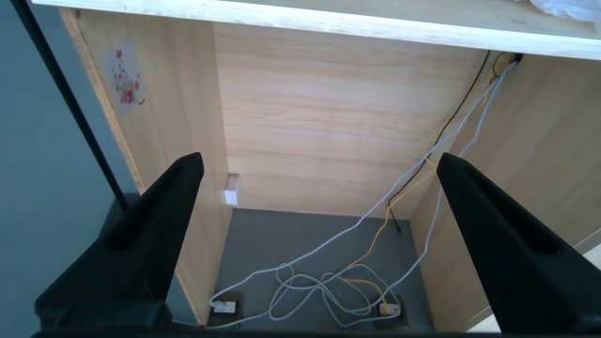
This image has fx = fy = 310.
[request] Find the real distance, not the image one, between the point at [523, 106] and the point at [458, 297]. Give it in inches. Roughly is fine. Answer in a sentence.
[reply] The distance separating the point at [523, 106] and the point at [458, 297] is roughly 23 inches.
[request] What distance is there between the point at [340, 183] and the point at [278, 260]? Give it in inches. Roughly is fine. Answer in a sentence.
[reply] A string stretched from the point at [340, 183] to the point at [278, 260] would measure 15 inches.
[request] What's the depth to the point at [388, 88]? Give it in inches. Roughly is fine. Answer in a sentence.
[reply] Along the camera's viewing axis, the point at [388, 88] is 34 inches out.
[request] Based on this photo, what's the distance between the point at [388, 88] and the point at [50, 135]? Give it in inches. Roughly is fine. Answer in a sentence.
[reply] The real-world distance between the point at [388, 88] and the point at [50, 135] is approximately 52 inches.
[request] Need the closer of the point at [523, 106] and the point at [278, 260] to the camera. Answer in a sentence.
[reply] Looking at the point at [523, 106] and the point at [278, 260], what sits nearer the lens is the point at [523, 106].
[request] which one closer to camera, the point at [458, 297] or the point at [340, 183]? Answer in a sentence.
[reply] Comparing the point at [458, 297] with the point at [340, 183], the nearer to the camera is the point at [458, 297].
